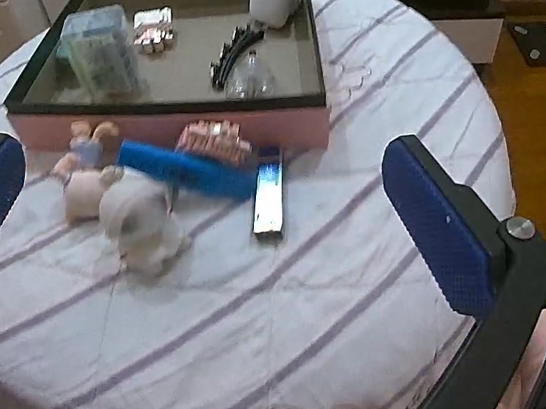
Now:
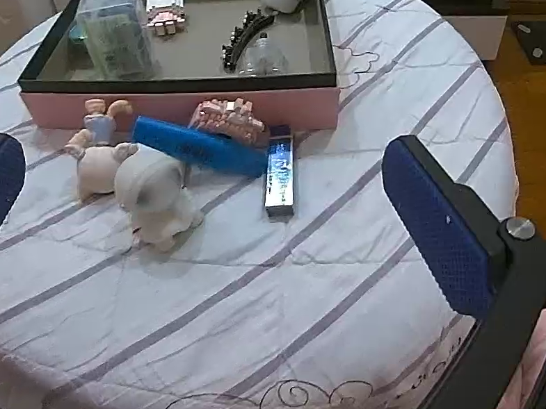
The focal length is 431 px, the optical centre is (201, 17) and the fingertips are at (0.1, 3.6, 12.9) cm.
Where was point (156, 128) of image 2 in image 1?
[142, 151]
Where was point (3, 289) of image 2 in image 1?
out of view
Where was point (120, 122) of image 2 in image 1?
[106, 145]
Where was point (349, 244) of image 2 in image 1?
[339, 267]
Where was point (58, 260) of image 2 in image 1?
[47, 284]
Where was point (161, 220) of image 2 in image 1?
[147, 246]
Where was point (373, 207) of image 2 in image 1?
[366, 228]
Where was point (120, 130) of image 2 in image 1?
[106, 153]
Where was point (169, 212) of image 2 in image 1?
[155, 238]
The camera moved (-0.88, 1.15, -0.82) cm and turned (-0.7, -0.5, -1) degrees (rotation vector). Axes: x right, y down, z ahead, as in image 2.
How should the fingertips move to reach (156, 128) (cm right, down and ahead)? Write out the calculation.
In image 1: (142, 151)
Lens distortion: too large to triangulate
Depth ≈ 31.2 cm
Right of the camera ≈ -3.3 cm
Down from the camera ≈ 8.2 cm
From the fingertips = (right, down, depth) - fingertips = (-3.3, 8.2, 31.2) - (0.1, 3.6, 12.9) = (-3.4, 4.6, 18.3) cm
Between the fingers? no
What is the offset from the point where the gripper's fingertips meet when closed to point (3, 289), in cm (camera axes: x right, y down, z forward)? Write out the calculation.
In image 1: out of view, so can't triangulate
Depth ≈ 24.5 cm
Right of the camera ≈ -14.5 cm
Down from the camera ≈ 20.0 cm
From the fingertips = (right, down, depth) - fingertips = (-14.5, 20.0, 24.5) - (0.1, 3.6, 12.9) = (-14.6, 16.4, 11.6) cm
Between the fingers? no
